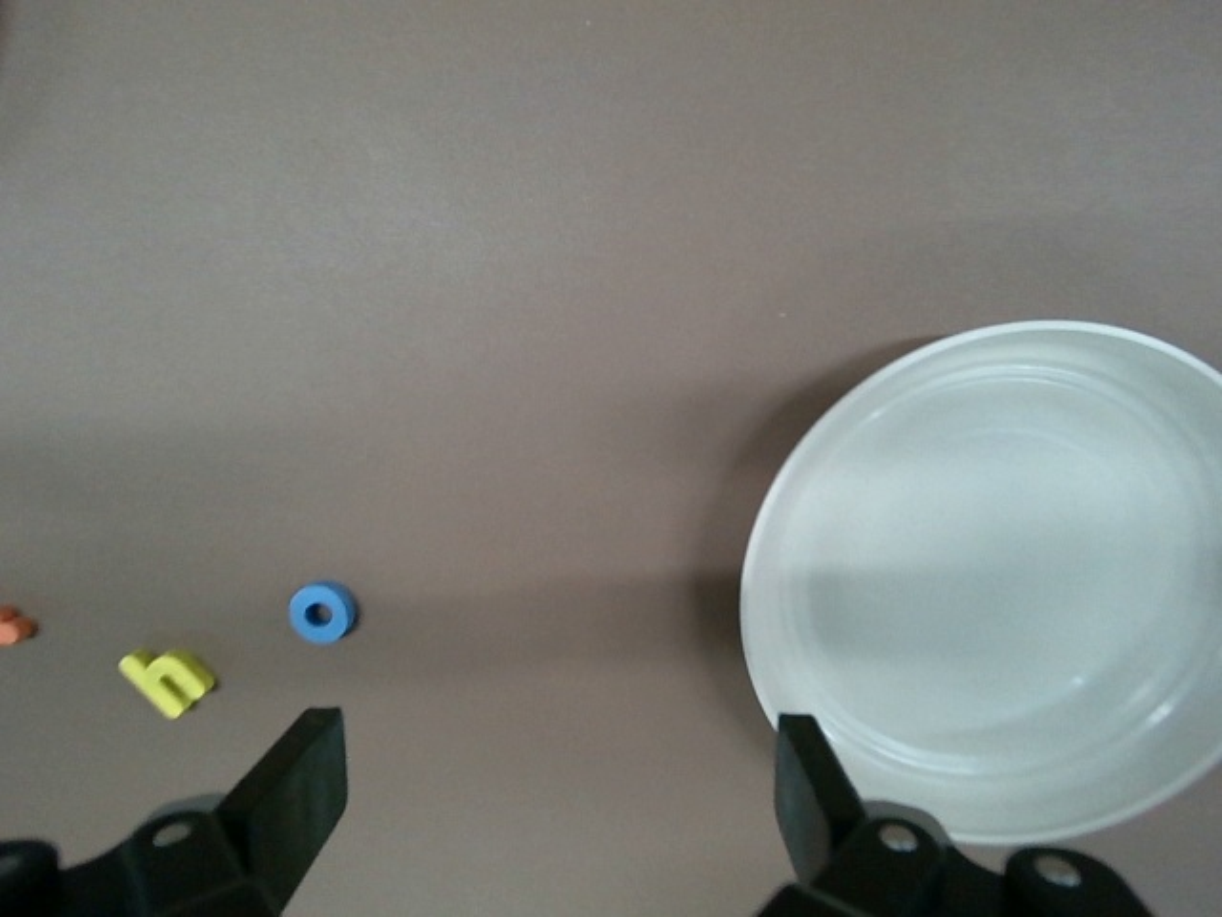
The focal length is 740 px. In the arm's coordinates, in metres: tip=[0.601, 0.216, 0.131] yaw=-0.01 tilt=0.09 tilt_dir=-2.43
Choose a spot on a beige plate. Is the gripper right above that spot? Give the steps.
Beige plate: pixel (991, 572)
Going straight down, the gripper lands at: (609, 551)
Gap right in the image ≈ 0.148 m
Gap up in the image ≈ -0.007 m
Image right, in the arm's axes = (cos(yaw), sin(yaw)) = (cos(-0.01), sin(-0.01)) = (1.000, -0.010)
Image up, in the arm's axes = (-sin(yaw), cos(yaw)) = (0.010, 1.000)
Move = gap right × image right + gap up × image up = 0.148 × (1.000, -0.010) + (-0.007) × (0.010, 1.000) = (0.148, -0.008) m
Goal = tip + move = (0.601, 0.216) + (0.148, -0.008) = (0.749, 0.208) m
Length of the move = √(0.148² + (-0.008)²) = 0.148 m
Lined up (within 0.02 m)? 0.148 ≥ 0.02, so no
